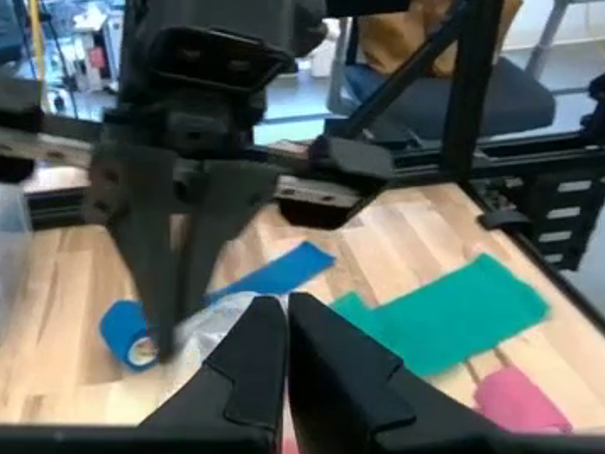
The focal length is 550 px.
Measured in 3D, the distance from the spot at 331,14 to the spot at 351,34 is 71 cm.
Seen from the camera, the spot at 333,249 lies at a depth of 68 cm.
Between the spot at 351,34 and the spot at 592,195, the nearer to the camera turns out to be the spot at 592,195.
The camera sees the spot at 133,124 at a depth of 21 cm.
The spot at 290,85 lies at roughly 326 cm from the camera.
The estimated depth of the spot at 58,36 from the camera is 327 cm.
